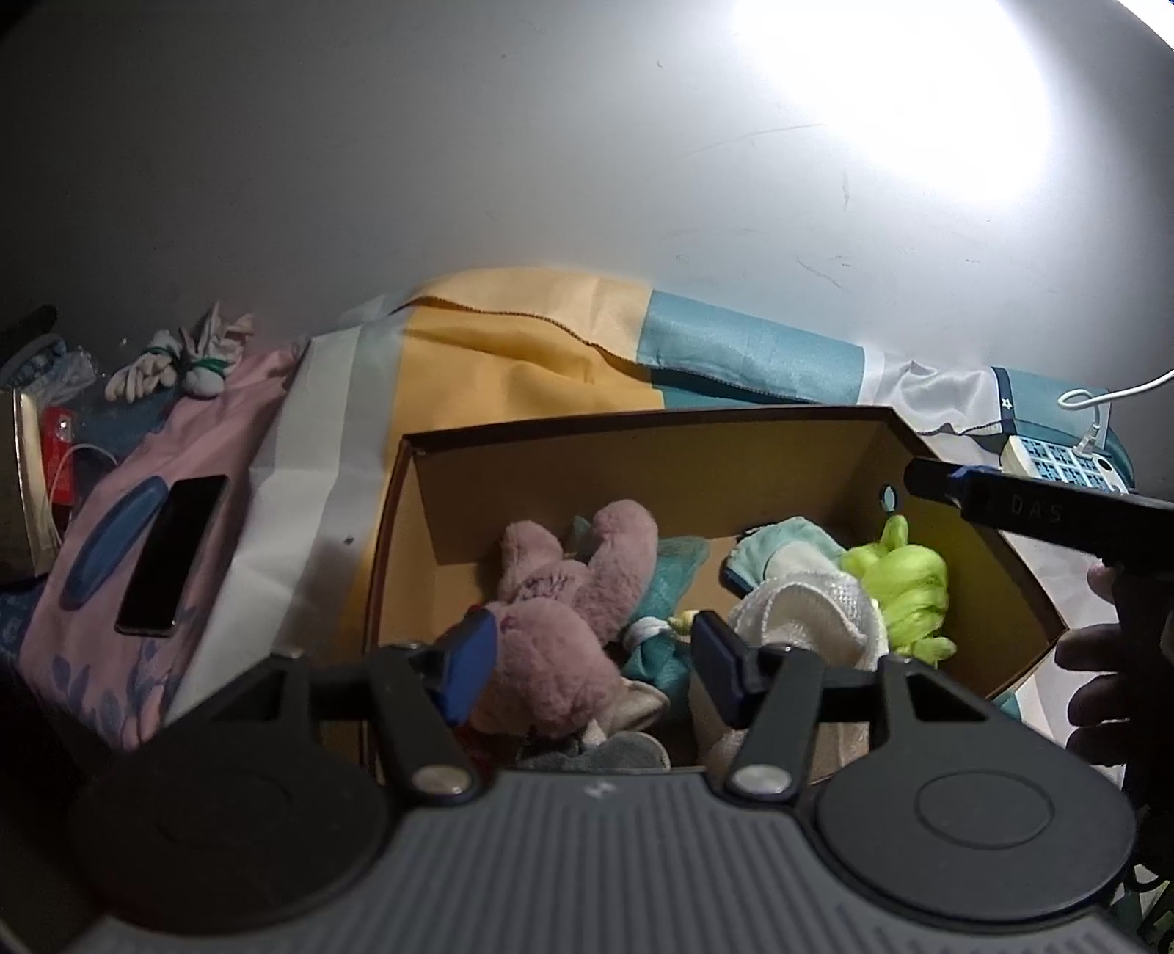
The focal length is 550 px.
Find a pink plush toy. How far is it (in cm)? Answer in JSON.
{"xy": [556, 607], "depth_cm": 23.7}
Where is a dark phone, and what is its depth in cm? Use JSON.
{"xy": [148, 610], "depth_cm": 31.2}
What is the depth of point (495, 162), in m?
0.447
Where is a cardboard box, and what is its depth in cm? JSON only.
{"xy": [715, 475], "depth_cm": 35.1}
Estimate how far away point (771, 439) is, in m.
0.341
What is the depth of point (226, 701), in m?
0.068
